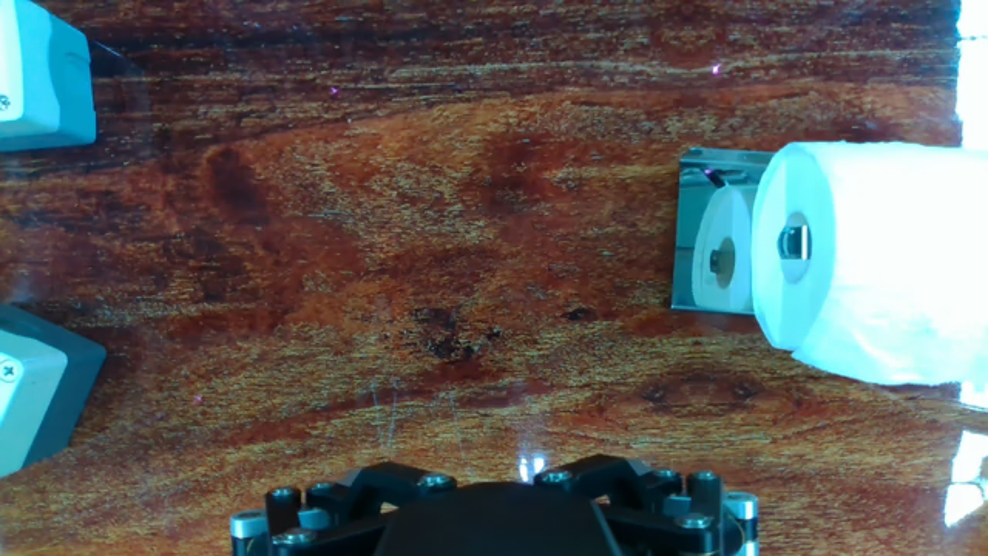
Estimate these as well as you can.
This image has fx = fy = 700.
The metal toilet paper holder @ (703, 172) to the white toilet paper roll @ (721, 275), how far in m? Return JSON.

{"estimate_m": 0.066}

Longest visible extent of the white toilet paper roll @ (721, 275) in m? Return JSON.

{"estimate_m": 0.077}

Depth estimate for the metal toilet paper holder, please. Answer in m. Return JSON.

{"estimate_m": 0.438}

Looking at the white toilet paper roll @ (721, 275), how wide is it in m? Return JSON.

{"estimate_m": 0.034}

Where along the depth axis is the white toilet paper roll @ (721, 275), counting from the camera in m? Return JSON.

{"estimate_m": 0.440}

